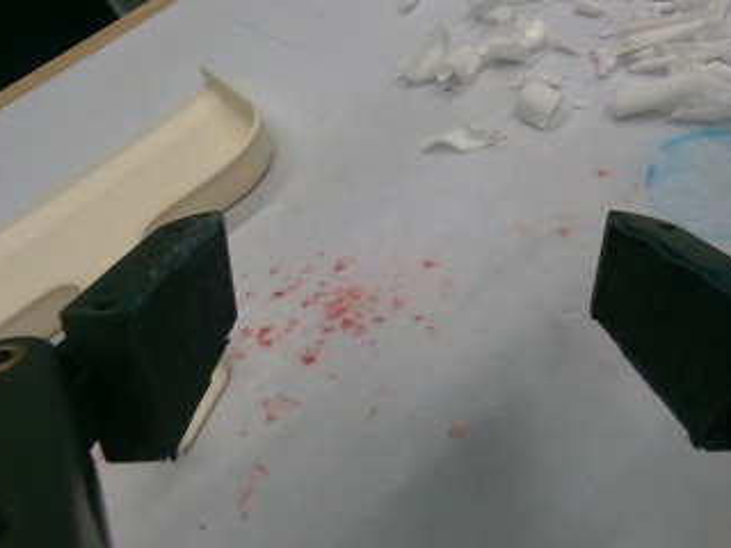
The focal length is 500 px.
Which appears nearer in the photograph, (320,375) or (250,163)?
(320,375)

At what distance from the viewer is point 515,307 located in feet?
0.493

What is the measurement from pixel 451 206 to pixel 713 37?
127mm

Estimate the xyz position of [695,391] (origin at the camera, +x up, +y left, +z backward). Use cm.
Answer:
(-1.8, -5.2, -7.5)

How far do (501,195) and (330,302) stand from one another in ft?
0.238

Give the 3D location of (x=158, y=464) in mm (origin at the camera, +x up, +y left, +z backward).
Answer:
(-59, 64, -156)

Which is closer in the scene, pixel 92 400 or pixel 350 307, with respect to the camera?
pixel 92 400

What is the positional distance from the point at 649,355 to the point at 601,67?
15.8 cm

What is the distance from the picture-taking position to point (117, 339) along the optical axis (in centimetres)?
7.1

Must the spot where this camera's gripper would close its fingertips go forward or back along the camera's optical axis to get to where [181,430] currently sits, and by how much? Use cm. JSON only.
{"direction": "back", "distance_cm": 2.5}

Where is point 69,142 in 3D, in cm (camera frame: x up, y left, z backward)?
(7.8, 17.4, -30.0)

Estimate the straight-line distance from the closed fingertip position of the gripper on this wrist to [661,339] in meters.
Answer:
0.050

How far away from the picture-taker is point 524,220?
16.8 cm

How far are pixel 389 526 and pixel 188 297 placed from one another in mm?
81

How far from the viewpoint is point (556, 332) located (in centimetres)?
14.2

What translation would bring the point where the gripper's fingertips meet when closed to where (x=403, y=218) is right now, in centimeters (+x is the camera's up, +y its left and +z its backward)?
(1.6, -0.4, -7.8)

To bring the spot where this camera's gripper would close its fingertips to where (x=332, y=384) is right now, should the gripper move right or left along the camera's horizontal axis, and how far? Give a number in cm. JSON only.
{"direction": "left", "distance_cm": 2.0}

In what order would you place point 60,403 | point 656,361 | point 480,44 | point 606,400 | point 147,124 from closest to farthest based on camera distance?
point 60,403 → point 656,361 → point 606,400 → point 480,44 → point 147,124

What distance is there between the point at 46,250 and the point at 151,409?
0.670ft

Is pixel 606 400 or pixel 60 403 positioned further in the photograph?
pixel 606 400

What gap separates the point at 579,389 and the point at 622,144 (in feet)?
0.314

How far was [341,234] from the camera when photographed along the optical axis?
0.623 feet

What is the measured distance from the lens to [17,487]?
51mm

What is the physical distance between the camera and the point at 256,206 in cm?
21.4

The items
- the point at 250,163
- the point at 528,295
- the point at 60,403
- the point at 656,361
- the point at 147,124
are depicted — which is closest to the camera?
the point at 60,403

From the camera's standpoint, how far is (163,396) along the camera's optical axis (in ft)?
0.254

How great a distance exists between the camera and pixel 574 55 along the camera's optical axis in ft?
0.688
